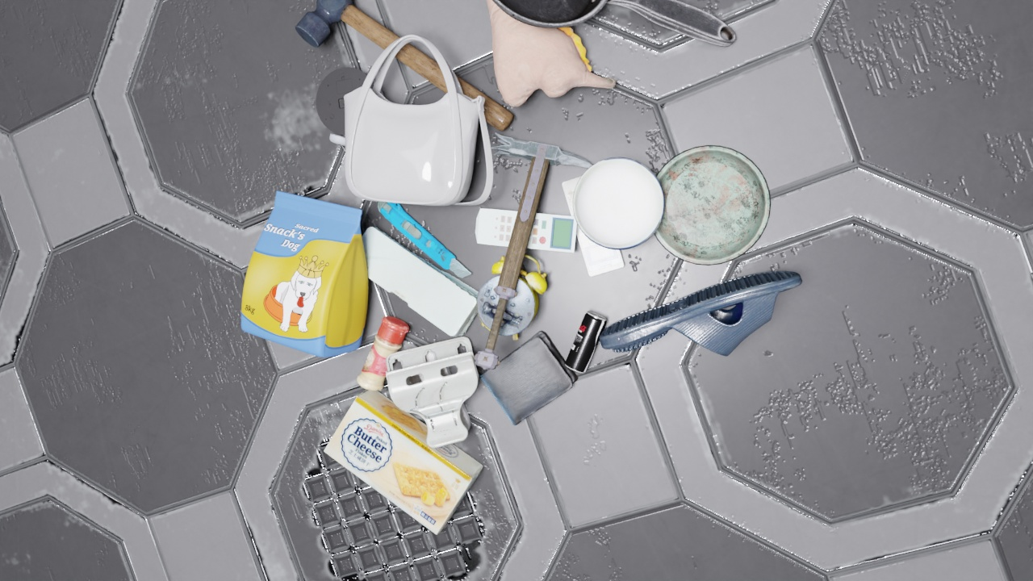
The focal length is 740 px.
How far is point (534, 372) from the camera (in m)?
1.03
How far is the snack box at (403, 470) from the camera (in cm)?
107.3
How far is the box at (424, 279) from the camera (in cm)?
105.5
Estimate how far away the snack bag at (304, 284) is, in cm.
104.1
